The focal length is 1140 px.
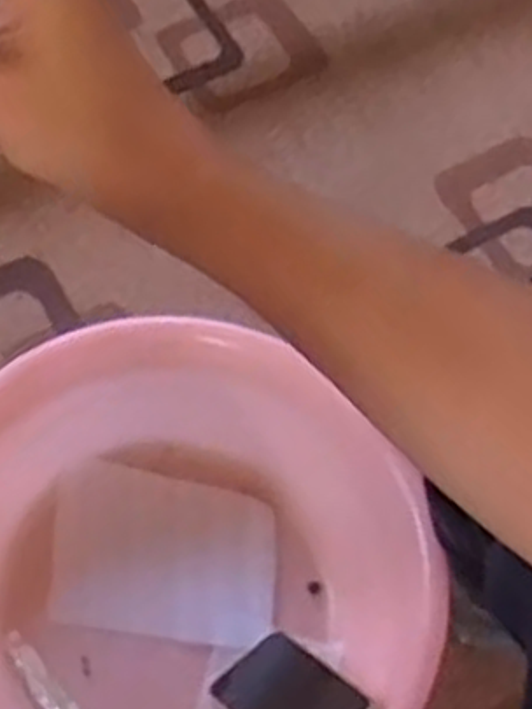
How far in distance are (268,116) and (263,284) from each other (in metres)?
0.783

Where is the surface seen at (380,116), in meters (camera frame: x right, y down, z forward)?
(0.108, -0.227, 1.110)

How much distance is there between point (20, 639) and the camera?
83.8 cm

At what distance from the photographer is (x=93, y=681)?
2.737 ft

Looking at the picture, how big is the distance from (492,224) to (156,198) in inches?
30.55

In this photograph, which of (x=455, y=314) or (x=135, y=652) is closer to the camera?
(x=455, y=314)

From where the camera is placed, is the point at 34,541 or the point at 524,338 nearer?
the point at 524,338

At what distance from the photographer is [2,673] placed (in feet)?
2.683

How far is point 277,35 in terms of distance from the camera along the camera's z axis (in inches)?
44.30

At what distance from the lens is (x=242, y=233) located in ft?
1.099

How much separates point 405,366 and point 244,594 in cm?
56.6

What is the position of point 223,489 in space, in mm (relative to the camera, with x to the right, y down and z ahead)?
(-35, 108, 909)

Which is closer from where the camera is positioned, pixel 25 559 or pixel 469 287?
pixel 469 287

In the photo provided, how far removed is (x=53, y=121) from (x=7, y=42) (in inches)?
0.96

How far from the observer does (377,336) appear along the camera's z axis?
34.1 cm

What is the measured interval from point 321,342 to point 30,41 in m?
0.121

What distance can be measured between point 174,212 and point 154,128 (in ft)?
0.084

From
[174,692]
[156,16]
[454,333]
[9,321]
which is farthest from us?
[156,16]

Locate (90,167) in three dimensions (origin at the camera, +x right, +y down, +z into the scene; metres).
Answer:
(-0.050, -0.054, 0.323)

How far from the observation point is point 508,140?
3.595 feet

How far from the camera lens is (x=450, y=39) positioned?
1.152m

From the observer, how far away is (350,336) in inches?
13.48

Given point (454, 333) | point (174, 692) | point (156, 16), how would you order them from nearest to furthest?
point (454, 333)
point (174, 692)
point (156, 16)
